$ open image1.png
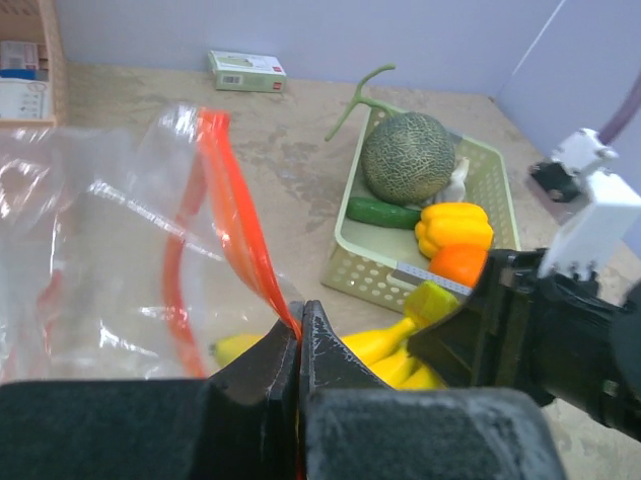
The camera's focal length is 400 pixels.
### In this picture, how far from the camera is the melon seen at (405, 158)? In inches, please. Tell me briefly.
It's about 18.1 inches away.

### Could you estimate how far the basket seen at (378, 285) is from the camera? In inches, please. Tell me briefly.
15.8 inches or so.

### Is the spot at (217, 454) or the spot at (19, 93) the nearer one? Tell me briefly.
It's the spot at (217, 454).

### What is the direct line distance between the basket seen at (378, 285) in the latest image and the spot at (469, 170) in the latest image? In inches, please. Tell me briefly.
Around 11.2 inches.

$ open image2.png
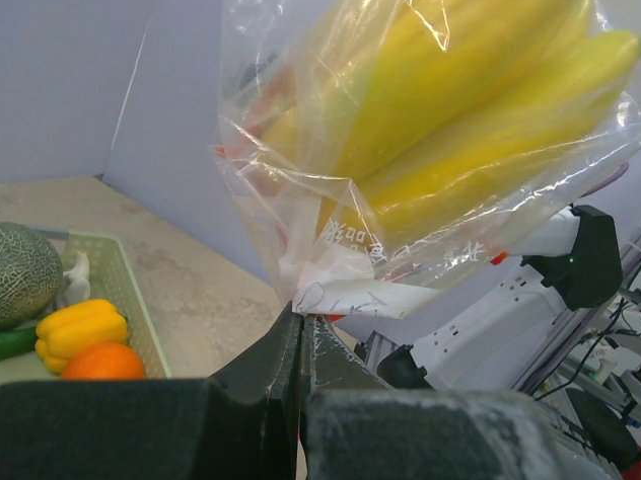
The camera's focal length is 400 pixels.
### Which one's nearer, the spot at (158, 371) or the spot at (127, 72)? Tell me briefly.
It looks like the spot at (158, 371) is nearer.

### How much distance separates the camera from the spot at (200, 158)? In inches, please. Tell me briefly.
Around 33.9 inches.

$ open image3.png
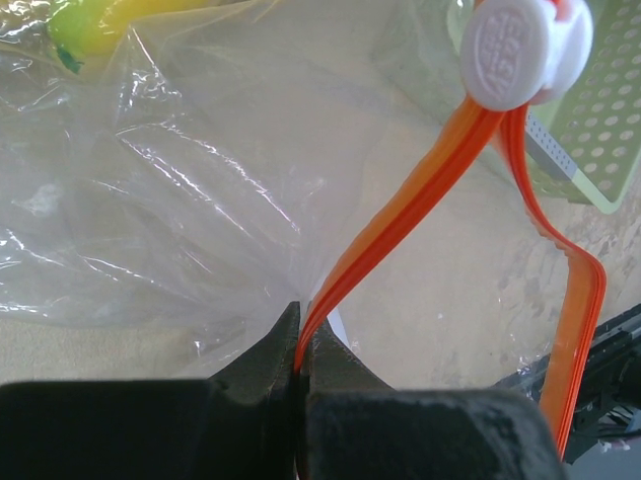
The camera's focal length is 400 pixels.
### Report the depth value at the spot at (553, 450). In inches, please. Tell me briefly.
Maybe 1.2 inches.

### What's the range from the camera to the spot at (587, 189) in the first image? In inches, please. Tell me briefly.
7.8 inches from the camera.

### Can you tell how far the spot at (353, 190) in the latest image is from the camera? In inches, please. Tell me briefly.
The depth is 11.1 inches.

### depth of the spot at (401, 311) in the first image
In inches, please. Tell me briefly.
Approximately 17.0 inches.

